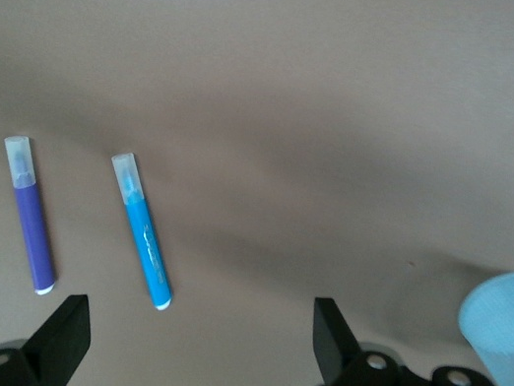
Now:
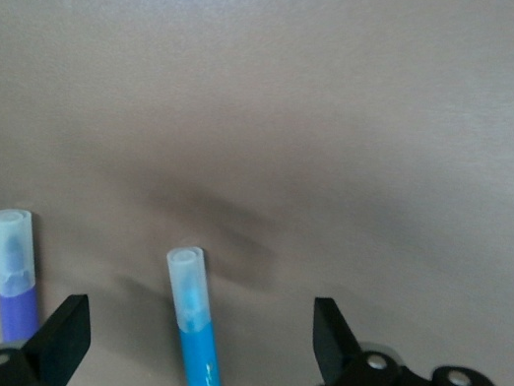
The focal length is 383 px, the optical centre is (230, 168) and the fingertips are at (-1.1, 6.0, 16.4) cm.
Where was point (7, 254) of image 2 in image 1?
[16, 162]
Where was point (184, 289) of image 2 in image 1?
[123, 177]
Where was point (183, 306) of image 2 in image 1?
[124, 188]
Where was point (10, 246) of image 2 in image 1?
[17, 157]
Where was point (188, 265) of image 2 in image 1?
[123, 162]
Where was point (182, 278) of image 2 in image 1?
[121, 170]
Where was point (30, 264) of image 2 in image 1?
[31, 169]
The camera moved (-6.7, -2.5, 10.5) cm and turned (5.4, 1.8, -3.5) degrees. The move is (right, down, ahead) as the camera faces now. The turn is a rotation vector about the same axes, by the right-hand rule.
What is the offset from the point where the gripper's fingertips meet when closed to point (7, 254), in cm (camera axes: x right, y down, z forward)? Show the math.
Same point in image 1: (16, 162)
Lens distortion: small
With the camera's turn undone = (16, 162) rotated by (-5.4, -1.8, 3.5) degrees = (-1, 185)
Parallax in y = 185 − 254 = -69 px
Pixels from centre = 185 − 168 = 17 px
Depth = (focal length × move down − pixels from centre × move ahead) / parallax = (383 × (-2.5) − 17 × 10.5) / (-69) = (-957.5 − 178.5) / (-69) = -1136 / (-69) = 16.5 cm
Right of the camera ≈ -9.8 cm
Down from the camera ≈ 3.8 cm
Offset = (right, down, depth) − fingertips = (-9.8, 3.8, 16.5) − (-1.1, 6.0, 16.4) = (-8.7, -2.2, 0.1) cm
Would the fingertips close on that exact spot? no
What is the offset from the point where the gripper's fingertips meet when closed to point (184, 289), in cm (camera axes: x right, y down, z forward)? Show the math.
Same point in image 1: (123, 177)
Lens distortion: small
With the camera's turn undone = (123, 177) rotated by (-5.4, -1.8, 3.5) degrees = (108, 206)
Parallax in y = 206 − 289 = -83 px
Pixels from centre = 206 − 168 = 38 px
Depth = (focal length × move down − pixels from centre × move ahead) / parallax = (383 × (-2.5) − 38 × 10.5) / (-83) = (-957.5 − 399) / (-83) = -1356.5 / (-83) = 16.3 cm
Right of the camera = (x − centre x) × depth / focal length = (184 − 230) × 16.3 / 383 = -2.0 cm
Down from the camera = (y − centre y) × depth / focal length = (289 − 168) × 16.3 / 383 = 5.1 cm
Offset = (right, down, depth) − fingertips = (-2.0, 5.1, 16.3) − (-1.1, 6.0, 16.4) = (-0.9, -0.9, -0.1) cm
Would the fingertips close on that exact spot? yes
